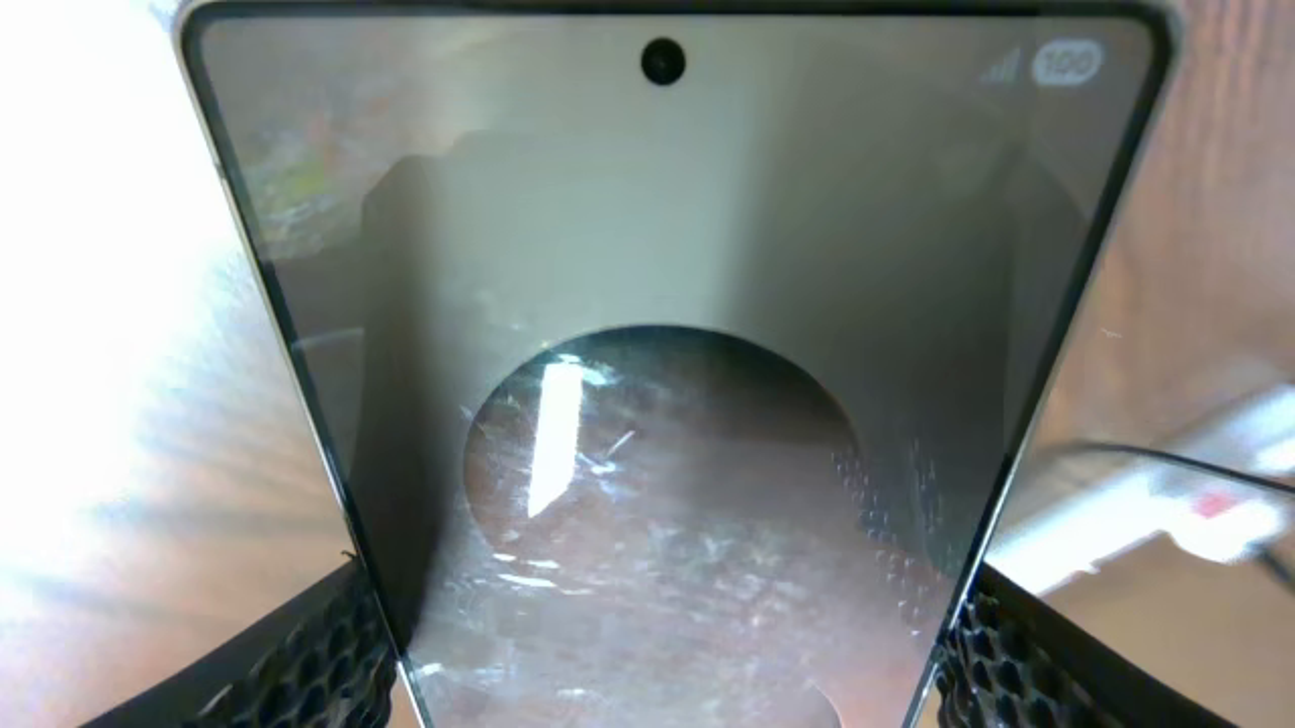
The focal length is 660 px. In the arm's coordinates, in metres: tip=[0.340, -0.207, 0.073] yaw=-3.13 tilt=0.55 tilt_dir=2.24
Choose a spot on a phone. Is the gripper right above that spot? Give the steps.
Phone: at (676, 241)
Where the gripper would land: (646, 597)
Gap right in the picture ≈ 0.012 m
Gap up in the picture ≈ 0.045 m
Picture right, in the arm's axes = (cos(yaw), sin(yaw)) = (cos(-3.13), sin(-3.13)) = (-1.000, -0.012)
Picture up, in the arm's axes = (-sin(yaw), cos(yaw)) = (0.012, -1.000)
Move = gap right × picture right + gap up × picture up = 0.012 × (-1.000, -0.012) + 0.045 × (0.012, -1.000) = (-0.011, -0.045) m
Target = tip + move = (0.340, -0.207) + (-0.011, -0.045) = (0.329, -0.252) m
Length of the move = √((-0.011)² + (-0.045)²) = 0.046 m
Lined up (within 0.02 m)? 0.046 ≥ 0.02, so no
